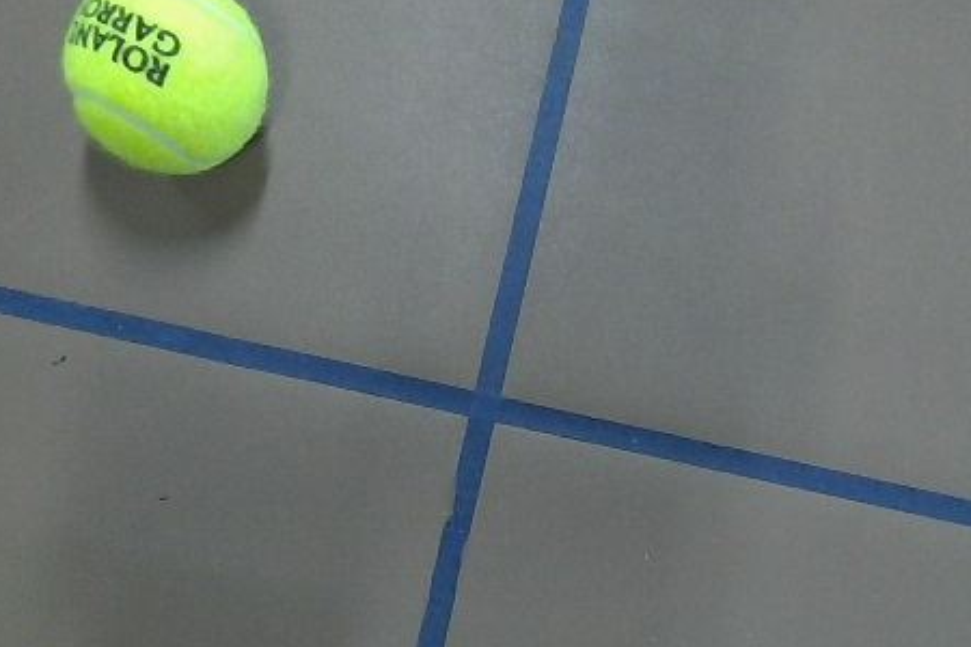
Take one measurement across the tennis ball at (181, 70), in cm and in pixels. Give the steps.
True span: about 6.6 cm
Opposite edges: (63, 70), (266, 70)
Apparent span = 266 - 63 = 203 px
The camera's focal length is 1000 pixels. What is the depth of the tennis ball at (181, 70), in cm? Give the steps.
Depth = focal length * true span / apparent span = 1000 * 6.6 / 203 = 32.5 cm
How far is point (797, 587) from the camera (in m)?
0.381
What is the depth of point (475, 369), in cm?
38.2
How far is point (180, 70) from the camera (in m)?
0.324
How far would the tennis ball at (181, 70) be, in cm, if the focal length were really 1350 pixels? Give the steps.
Depth = focal length * true span / apparent span = 1350 * 6.6 / 203 = 43.9 cm
